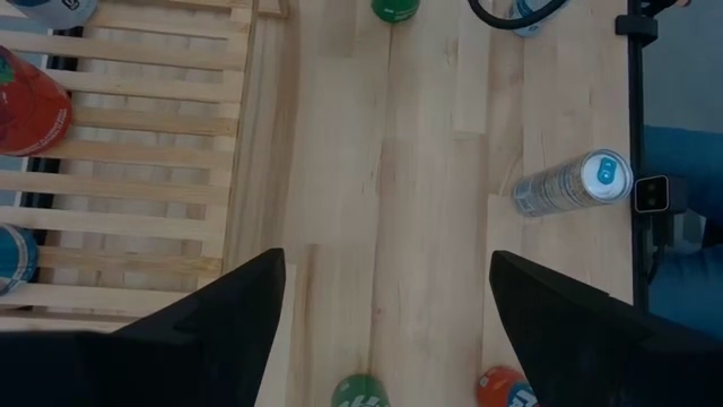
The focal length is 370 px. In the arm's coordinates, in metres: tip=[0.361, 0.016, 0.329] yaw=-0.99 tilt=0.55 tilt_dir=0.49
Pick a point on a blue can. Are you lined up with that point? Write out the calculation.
Blue can: pixel (18, 247)
Going straight down, the gripper lands at: (359, 279)
Error right in the image ≈ -0.237 m
Error up in the image ≈ 0.020 m
Image right, in the arm's axes = (cos(yaw), sin(yaw)) = (cos(-0.99), sin(-0.99)) = (0.549, -0.836)
Image up, in the arm's axes = (-sin(yaw), cos(yaw)) = (0.836, 0.549)
Move = error right × image right + error up × image up = -0.237 × (0.549, -0.836) + 0.020 × (0.836, 0.549) = (-0.113, 0.209) m
Target = tip + move = (0.361, 0.016) + (-0.113, 0.209) = (0.248, 0.225) m
Distance to move = √((-0.113)² + 0.209²) = 0.238 m
Lined up (within 0.02 m)? 0.238 ≥ 0.02, so no
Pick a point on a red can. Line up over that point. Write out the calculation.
Red can: pixel (36, 107)
Going straight down, the gripper lands at: (359, 279)
Error right in the image ≈ -0.220 m
Error up in the image ≈ 0.110 m
Image right, in the arm's axes = (cos(yaw), sin(yaw)) = (cos(-0.99), sin(-0.99)) = (0.549, -0.836)
Image up, in the arm's axes = (-sin(yaw), cos(yaw)) = (0.836, 0.549)
Move = error right × image right + error up × image up = -0.220 × (0.549, -0.836) + 0.110 × (0.836, 0.549) = (-0.029, 0.244) m
Target = tip + move = (0.361, 0.016) + (-0.029, 0.244) = (0.332, 0.260) m
Distance to move = √((-0.029)² + 0.244²) = 0.246 m
Lined up before the move (within 0.02 m)? 0.246 ≥ 0.02, so no
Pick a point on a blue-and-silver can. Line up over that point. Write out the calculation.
Blue-and-silver can: pixel (589, 182)
Going straight down, the gripper lands at: (359, 279)
Error right in the image ≈ 0.209 m
Error up in the image ≈ 0.084 m
Image right, in the arm's axes = (cos(yaw), sin(yaw)) = (cos(-0.99), sin(-0.99)) = (0.549, -0.836)
Image up, in the arm's axes = (-sin(yaw), cos(yaw)) = (0.836, 0.549)
Move = error right × image right + error up × image up = 0.209 × (0.549, -0.836) + 0.084 × (0.836, 0.549) = (0.185, -0.129) m
Target = tip + move = (0.361, 0.016) + (0.185, -0.129) = (0.546, -0.113) m
Distance to move = √(0.185² + (-0.129)²) = 0.226 m
Lined up before the move (within 0.02 m)? 0.226 ≥ 0.02, so no
